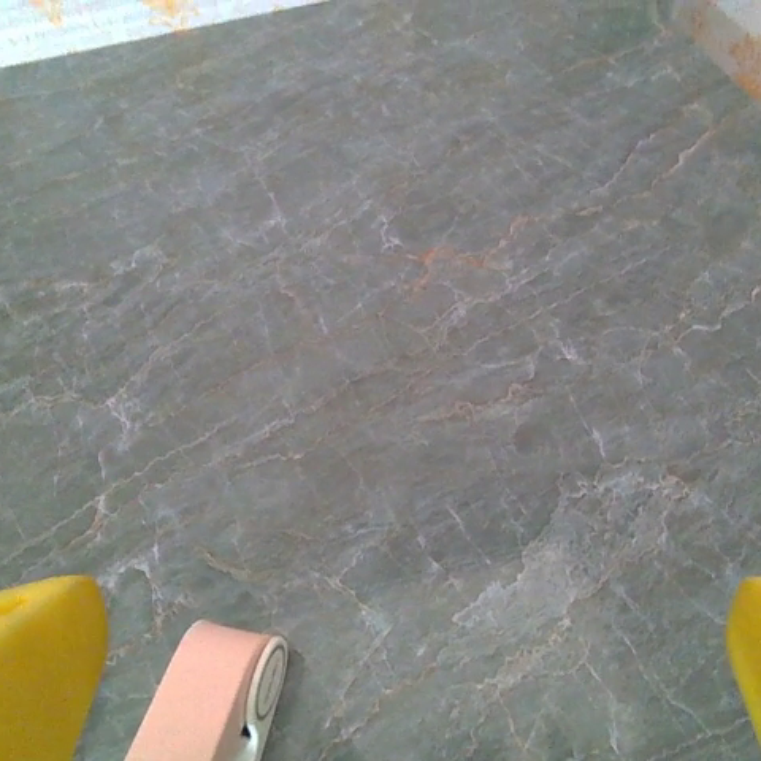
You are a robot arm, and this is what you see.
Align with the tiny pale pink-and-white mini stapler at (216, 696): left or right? left
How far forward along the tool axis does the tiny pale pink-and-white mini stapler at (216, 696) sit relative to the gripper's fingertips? 4.2cm
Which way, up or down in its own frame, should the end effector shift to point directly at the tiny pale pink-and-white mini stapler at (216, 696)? down
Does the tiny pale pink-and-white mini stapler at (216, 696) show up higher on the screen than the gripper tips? no
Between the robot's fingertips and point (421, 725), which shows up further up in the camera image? the robot's fingertips
